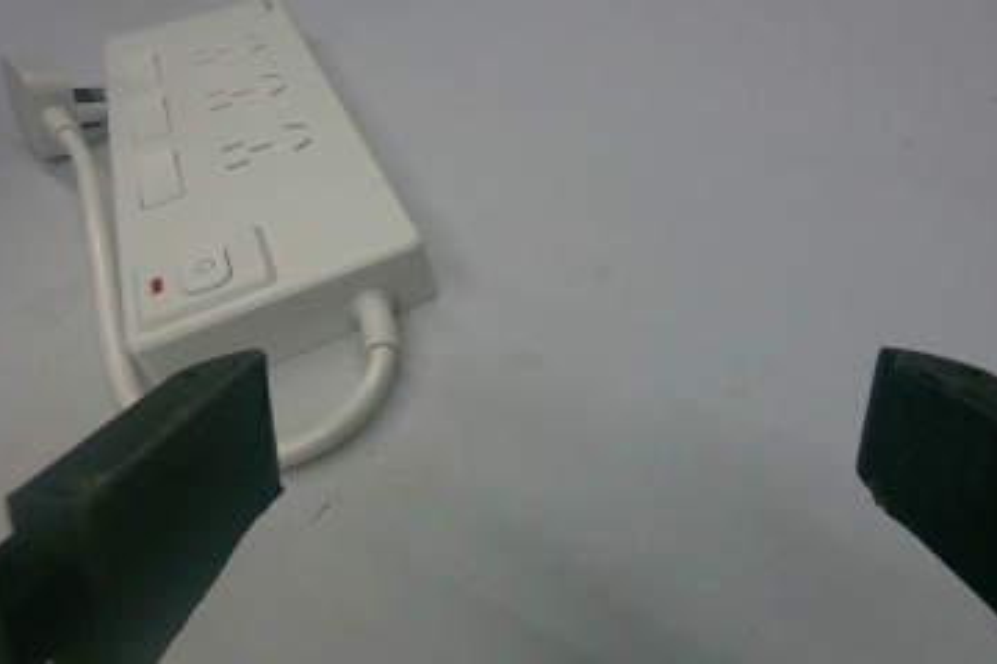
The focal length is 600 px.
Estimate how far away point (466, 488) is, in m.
0.154
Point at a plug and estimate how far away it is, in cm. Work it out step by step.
Pixel: (37, 81)
Edges: (33, 60), (57, 157)
Size in the image = √((57 - 33)² + (157 - 60)²) = 100 px
Real size ≈ 4.3 cm
Distance = focal length × real size / size in the image = 600 × 4.3 / 100 = 25.8 cm
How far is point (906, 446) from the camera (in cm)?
8.0
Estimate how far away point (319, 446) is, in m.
0.157
